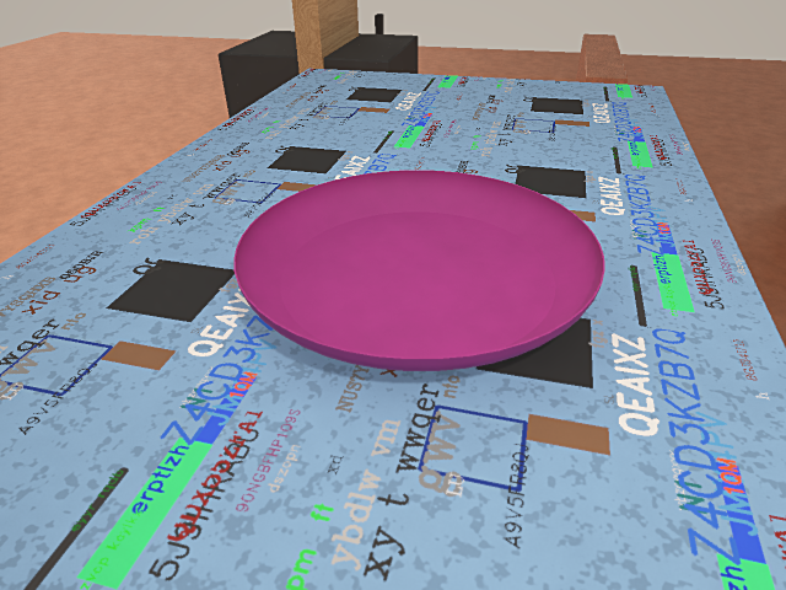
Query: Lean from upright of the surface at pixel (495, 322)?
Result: 90°
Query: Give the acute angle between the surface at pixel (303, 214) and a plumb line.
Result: 47°
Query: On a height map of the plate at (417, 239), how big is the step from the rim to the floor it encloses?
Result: 2.6 cm
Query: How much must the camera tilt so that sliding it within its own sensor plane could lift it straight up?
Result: 35°
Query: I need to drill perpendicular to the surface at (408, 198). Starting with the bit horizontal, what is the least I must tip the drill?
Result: 56°
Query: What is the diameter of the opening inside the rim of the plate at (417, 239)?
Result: 23.4 cm
